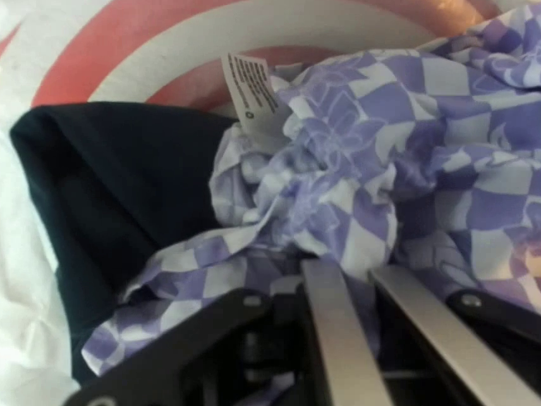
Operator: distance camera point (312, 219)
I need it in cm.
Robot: 13.5 cm.
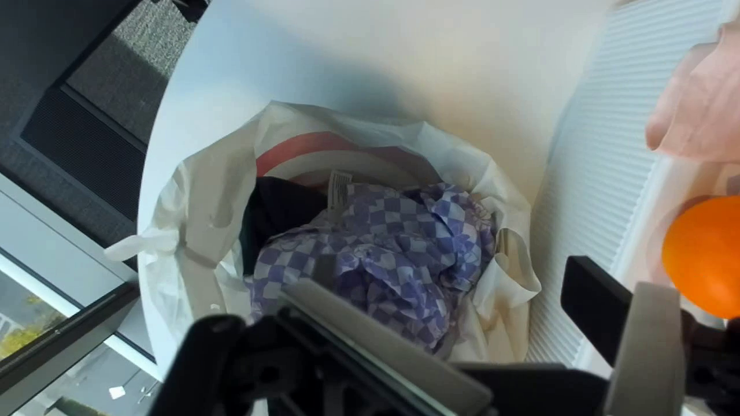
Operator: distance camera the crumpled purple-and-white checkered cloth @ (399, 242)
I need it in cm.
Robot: 37.2 cm.
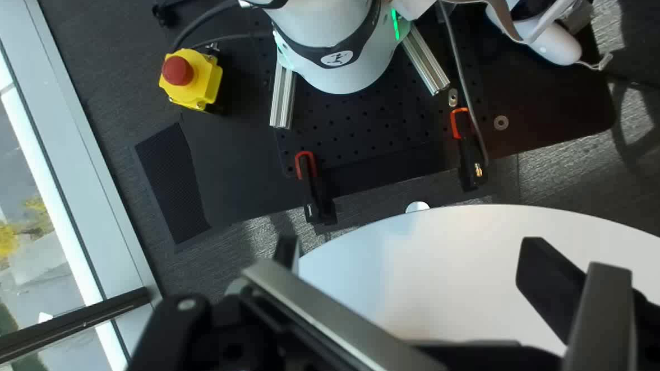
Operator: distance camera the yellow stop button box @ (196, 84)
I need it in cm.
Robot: 60.7 cm.
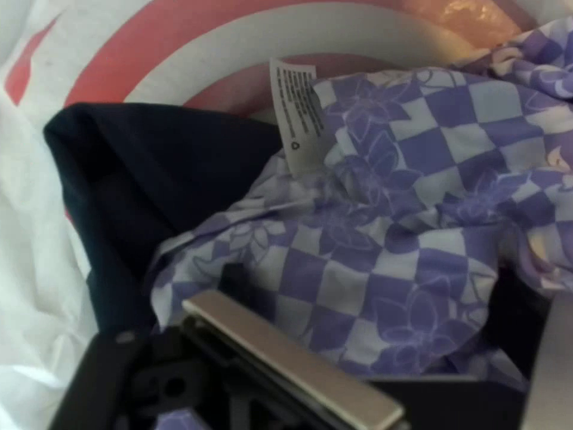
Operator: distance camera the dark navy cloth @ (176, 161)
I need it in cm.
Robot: 16.7 cm.
